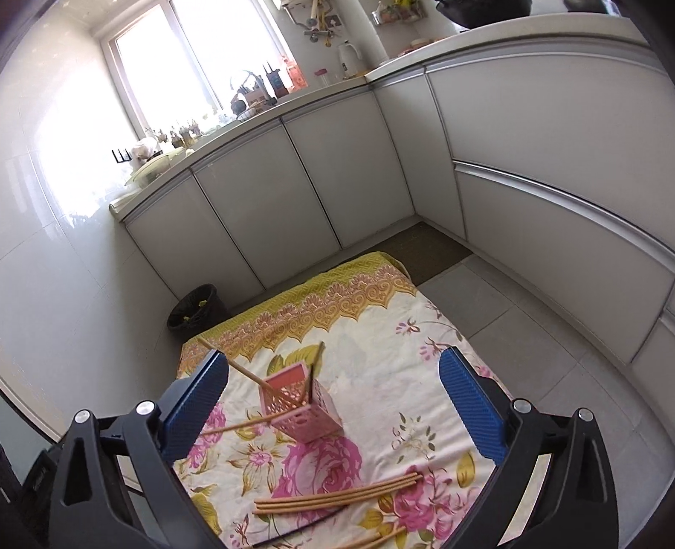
Question: Along the camera's viewing axis, how much farther is point (497, 336) than the pink lattice holder at (303, 408)? (in millimeters) No need to be exact.
Answer: 381 millimeters

Question: In this picture, how far from the camera is the floral cloth at (381, 338)? (in millimeters) No need to be exact.
Answer: 448 millimeters

Question: If I drew a straight line from the pink lattice holder at (303, 408) to the floral cloth at (381, 338), how long would it be? (in millimeters) No need to be exact.
Answer: 210 millimeters

Question: how much behind point (174, 401) is point (361, 204)
(in millimeters) No need to be exact.
Answer: 1073 millimeters

